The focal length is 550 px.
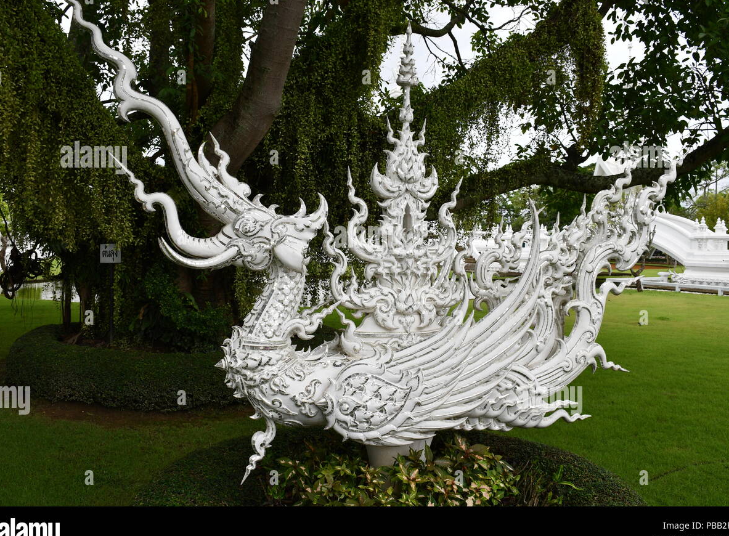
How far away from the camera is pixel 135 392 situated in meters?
5.85

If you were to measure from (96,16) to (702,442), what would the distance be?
8.04 meters

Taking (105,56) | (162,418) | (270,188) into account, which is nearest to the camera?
(105,56)

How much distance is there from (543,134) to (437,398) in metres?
5.77

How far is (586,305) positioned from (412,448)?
144 centimetres

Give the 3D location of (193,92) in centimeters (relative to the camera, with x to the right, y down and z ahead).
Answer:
(-194, -200, 626)

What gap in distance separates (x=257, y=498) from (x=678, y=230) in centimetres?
1893

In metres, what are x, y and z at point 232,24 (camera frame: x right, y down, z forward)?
(-1.51, -2.79, 6.28)

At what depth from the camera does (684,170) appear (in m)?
6.83

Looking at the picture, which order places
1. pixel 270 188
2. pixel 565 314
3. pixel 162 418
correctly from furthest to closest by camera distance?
pixel 270 188 → pixel 162 418 → pixel 565 314

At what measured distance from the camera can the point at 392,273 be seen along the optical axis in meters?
3.43

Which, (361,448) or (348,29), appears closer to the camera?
(361,448)

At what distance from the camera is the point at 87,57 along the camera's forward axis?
6.95 metres

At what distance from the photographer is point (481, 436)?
392cm

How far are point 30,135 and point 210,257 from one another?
3.33 meters

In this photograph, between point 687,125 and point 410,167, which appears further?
point 687,125

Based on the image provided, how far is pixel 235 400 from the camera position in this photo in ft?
20.4

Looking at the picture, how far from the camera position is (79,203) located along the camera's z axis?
571cm

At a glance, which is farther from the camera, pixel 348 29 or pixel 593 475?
pixel 348 29

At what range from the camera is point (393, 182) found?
349cm

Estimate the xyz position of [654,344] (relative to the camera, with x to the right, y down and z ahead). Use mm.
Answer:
(4920, 1303, 9306)

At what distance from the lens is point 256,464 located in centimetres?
348

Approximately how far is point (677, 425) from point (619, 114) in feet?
13.4
